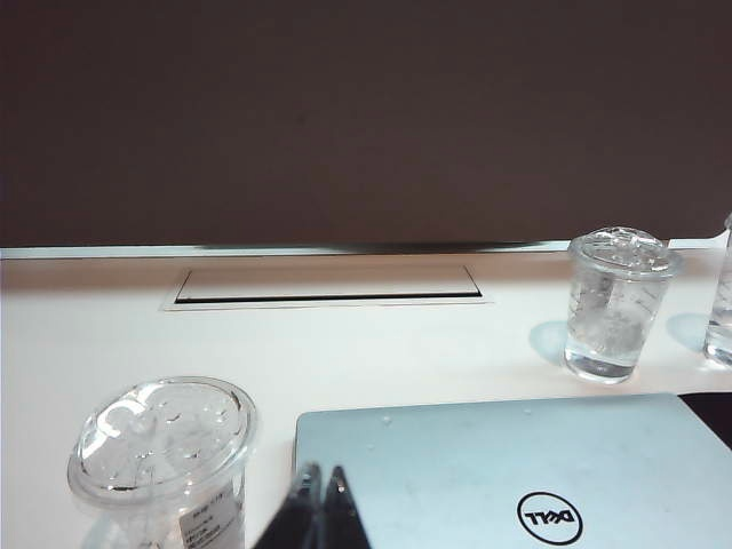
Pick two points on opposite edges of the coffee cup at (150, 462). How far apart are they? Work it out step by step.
True size: about 8.5 cm
Edge pixels: (68, 462), (246, 462)
Apparent size = 246 - 68 = 178 px
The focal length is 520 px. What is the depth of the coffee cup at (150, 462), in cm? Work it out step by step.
Depth = focal length * true size / apparent size = 520 * 8.5 / 178 = 24.8 cm
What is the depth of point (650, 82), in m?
0.672
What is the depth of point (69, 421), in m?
0.429
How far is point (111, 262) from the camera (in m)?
0.712
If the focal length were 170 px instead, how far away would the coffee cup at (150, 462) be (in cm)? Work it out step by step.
Depth = focal length * true size / apparent size = 170 * 8.5 / 178 = 8.1 cm
